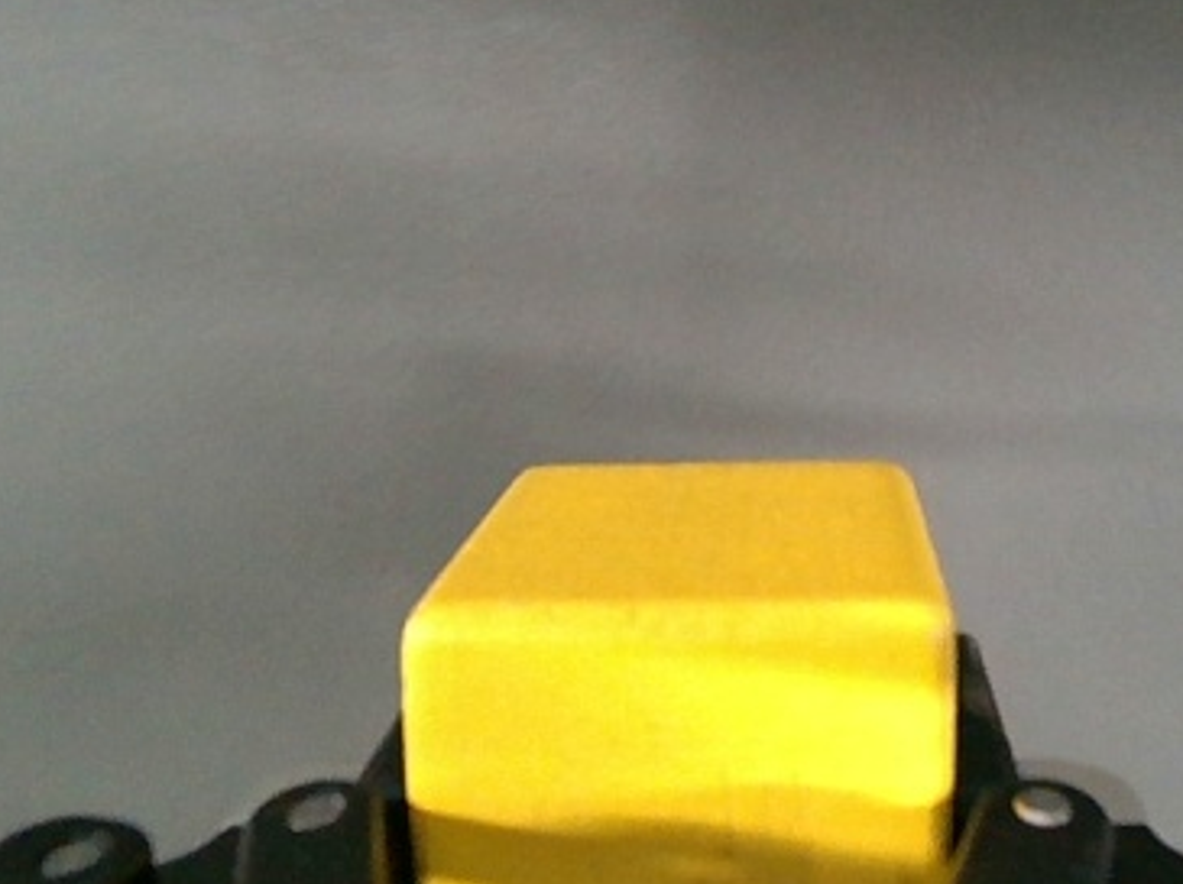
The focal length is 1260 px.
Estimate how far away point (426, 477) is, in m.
0.319
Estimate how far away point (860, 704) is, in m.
0.109
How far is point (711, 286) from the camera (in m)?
0.307
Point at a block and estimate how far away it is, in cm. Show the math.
Position in the image: (682, 665)
Edges: (409, 754), (951, 754)
Apparent size = 951 − 409 = 542 px
Physical size ≈ 4.8 cm
Depth = focal length × physical size / apparent size = 1260 × 4.8 / 542 = 11.2 cm
